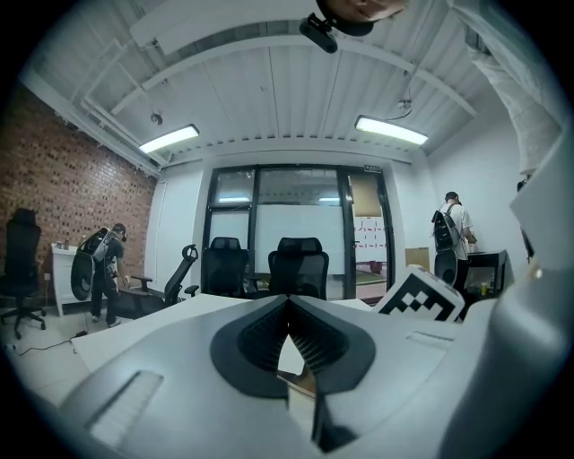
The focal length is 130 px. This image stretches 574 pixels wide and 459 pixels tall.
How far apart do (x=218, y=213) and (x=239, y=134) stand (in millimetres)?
1474

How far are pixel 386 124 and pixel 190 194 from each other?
3.19m

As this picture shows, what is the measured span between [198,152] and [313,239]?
274.1 cm

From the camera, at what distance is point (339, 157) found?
7.291 ft

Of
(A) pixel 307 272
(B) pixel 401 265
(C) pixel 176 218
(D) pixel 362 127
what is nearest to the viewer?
(A) pixel 307 272

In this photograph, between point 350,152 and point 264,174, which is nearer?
point 350,152

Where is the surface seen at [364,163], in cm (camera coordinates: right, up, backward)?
(152.5, 126.6, -228.5)

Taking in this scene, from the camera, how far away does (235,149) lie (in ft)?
7.05

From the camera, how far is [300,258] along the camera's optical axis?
3.581 feet

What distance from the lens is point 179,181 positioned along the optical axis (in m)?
2.22

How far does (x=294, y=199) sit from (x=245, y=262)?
142.1cm

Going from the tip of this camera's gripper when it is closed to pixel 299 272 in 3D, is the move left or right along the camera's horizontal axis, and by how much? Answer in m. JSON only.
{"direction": "right", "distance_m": 0.094}

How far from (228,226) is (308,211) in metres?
1.45

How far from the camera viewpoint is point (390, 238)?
215.8cm

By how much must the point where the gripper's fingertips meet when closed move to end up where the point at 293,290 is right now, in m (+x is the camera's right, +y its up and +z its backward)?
(0.050, -0.454, -0.922)

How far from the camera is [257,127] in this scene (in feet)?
6.17

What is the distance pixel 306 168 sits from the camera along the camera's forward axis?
8.126ft

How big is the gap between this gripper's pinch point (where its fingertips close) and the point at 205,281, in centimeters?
158.2

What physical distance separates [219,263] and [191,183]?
182.0 centimetres

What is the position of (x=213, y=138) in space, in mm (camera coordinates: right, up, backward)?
(-1329, 1627, -2008)

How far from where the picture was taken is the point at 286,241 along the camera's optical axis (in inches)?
43.24

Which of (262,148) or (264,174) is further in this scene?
(264,174)

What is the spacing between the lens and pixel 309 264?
3.547 feet

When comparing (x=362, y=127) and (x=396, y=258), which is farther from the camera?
(x=396, y=258)

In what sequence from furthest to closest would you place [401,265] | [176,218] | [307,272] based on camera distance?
[176,218], [401,265], [307,272]

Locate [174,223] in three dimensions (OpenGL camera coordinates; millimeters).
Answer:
(-2064, 83, -2076)

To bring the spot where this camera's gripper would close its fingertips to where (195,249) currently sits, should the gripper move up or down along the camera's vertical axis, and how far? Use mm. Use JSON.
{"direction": "down", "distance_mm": 164}
